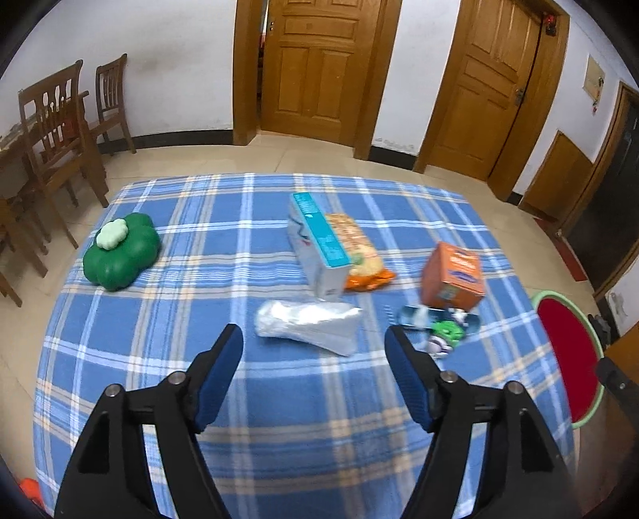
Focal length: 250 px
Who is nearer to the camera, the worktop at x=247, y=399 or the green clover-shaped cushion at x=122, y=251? the worktop
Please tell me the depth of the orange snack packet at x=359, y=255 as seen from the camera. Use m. approximately 0.210 meters
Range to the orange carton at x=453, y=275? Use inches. approximately 6.9 inches
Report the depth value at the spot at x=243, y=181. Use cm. approximately 30.6 centimeters
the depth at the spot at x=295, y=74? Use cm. approximately 142.0 centimeters
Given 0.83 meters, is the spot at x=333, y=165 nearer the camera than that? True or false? false
